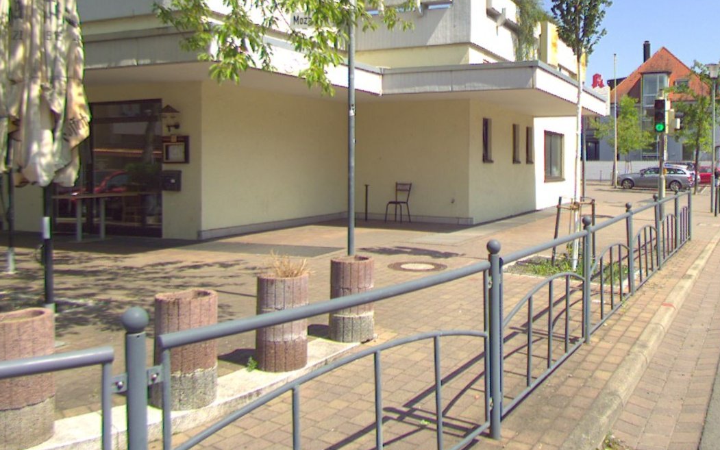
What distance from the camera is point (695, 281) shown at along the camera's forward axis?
8221 millimetres

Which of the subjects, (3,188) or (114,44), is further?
(3,188)

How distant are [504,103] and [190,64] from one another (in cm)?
826

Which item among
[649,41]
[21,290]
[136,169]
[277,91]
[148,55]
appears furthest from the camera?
[649,41]

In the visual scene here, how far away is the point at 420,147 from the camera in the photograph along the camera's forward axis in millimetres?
15138

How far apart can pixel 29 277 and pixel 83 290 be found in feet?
4.85

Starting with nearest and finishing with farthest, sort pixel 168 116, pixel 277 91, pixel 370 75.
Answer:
pixel 168 116, pixel 370 75, pixel 277 91

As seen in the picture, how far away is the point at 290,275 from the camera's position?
8.32 metres

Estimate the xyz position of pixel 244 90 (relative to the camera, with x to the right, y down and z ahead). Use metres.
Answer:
(-2.13, -2.42, 12.92)

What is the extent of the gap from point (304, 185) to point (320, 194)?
2.10 ft

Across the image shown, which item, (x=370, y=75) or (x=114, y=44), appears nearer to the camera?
(x=114, y=44)

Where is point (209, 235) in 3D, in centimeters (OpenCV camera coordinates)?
(-256, 15, 1226)

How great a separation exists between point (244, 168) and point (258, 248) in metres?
2.70

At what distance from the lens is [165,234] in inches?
491

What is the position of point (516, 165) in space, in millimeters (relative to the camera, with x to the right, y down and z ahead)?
(4166, -1505, 17617)

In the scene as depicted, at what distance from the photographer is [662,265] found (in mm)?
8832

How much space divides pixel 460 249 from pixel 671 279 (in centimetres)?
323

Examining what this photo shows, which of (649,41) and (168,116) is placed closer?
(168,116)

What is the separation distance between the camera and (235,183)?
42.2 feet

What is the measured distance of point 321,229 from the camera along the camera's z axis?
1341 centimetres

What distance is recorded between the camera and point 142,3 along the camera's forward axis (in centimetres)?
1233

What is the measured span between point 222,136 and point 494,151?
669 cm

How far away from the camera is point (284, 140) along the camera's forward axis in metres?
14.1
